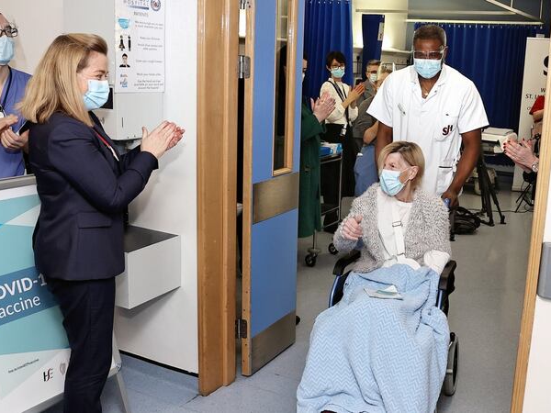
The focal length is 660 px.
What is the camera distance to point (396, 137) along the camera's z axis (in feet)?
11.3

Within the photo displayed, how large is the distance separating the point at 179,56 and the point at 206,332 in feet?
4.06

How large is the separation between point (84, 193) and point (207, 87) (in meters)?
0.83

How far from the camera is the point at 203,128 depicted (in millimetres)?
2823

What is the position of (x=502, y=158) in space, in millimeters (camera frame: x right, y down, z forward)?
(3301, -700, 9542)

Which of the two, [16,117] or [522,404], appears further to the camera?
[16,117]

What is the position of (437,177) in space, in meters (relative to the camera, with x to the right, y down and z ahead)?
(0.83, -0.15, 3.35)

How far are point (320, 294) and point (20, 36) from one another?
2400 millimetres

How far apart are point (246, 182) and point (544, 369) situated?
1516 millimetres

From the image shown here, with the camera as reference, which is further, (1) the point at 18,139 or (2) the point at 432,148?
(2) the point at 432,148

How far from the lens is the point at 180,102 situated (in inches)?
114

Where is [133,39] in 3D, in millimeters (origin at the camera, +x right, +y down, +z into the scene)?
(-591, -695, 2773)

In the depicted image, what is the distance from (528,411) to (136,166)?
1.53 meters

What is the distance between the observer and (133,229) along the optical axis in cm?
313

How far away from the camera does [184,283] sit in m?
3.06

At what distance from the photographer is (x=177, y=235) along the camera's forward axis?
302 cm

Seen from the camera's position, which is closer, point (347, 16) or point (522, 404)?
point (522, 404)

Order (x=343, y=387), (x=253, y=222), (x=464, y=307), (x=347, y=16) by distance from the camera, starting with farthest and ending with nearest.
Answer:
(x=347, y=16) > (x=464, y=307) > (x=253, y=222) > (x=343, y=387)

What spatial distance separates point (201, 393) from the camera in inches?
119

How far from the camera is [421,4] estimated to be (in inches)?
400

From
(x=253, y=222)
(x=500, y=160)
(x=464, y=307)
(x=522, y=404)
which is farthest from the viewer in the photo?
(x=500, y=160)

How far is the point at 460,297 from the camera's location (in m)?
4.43

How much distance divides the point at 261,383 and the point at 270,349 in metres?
0.25
